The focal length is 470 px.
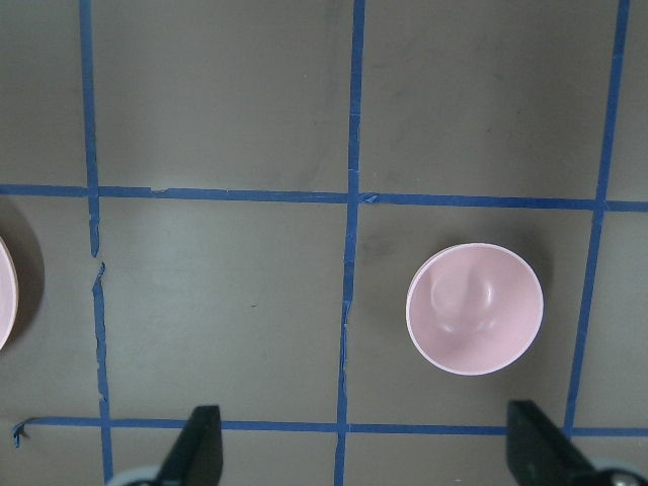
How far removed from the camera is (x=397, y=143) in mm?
433

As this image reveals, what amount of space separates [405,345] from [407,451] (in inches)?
4.55

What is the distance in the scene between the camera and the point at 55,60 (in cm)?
41.8

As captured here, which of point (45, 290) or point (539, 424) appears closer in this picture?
point (539, 424)

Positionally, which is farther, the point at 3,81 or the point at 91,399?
the point at 91,399

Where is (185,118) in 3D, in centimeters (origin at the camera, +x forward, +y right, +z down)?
(42.7, -12.7, -11.5)

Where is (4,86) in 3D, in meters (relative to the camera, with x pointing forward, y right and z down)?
(0.422, -0.290, -0.143)

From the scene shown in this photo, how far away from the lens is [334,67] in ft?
1.379

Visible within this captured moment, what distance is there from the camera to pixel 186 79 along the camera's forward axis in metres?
0.421

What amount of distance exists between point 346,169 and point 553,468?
1.136ft

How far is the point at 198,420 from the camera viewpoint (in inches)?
5.26

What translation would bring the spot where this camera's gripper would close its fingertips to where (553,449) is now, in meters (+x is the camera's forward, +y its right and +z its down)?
(-0.044, 0.045, -0.007)

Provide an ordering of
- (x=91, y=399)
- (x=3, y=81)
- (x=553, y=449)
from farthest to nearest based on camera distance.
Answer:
(x=91, y=399) > (x=3, y=81) > (x=553, y=449)

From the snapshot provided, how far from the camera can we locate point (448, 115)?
1.407ft

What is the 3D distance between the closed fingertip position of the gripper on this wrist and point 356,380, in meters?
0.325

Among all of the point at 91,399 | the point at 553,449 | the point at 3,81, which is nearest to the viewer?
the point at 553,449

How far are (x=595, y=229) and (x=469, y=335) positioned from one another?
0.518ft

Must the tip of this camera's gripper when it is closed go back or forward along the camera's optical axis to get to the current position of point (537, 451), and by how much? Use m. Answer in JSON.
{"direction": "back", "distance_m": 0.036}

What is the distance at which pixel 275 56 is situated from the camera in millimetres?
418

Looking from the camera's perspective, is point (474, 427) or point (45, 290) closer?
point (45, 290)

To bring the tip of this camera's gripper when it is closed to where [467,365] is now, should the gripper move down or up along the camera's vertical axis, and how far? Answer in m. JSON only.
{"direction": "down", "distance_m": 0.051}

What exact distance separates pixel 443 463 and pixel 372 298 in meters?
0.196

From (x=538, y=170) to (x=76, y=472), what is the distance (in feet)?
1.823

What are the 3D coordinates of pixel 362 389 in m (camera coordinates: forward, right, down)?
(0.476, 0.038, 0.146)

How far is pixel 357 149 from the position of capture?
43.3 cm

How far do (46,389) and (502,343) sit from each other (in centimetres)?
45.1

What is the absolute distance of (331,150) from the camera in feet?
1.421
